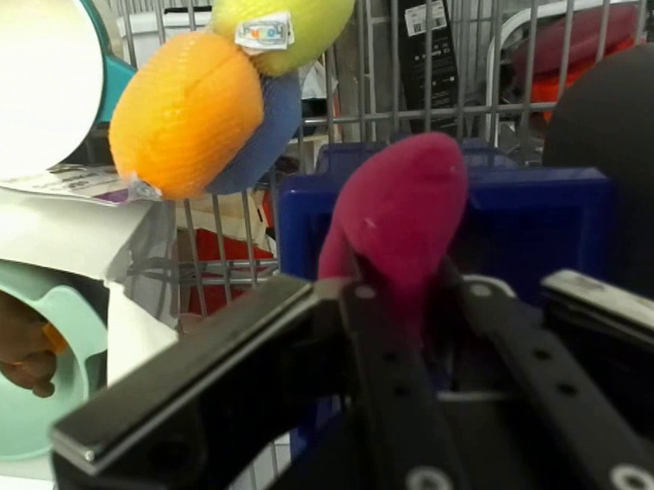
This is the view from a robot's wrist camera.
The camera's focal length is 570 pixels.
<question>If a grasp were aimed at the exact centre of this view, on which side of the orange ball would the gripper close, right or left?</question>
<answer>Right.</answer>
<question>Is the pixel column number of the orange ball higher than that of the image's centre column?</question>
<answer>No.</answer>
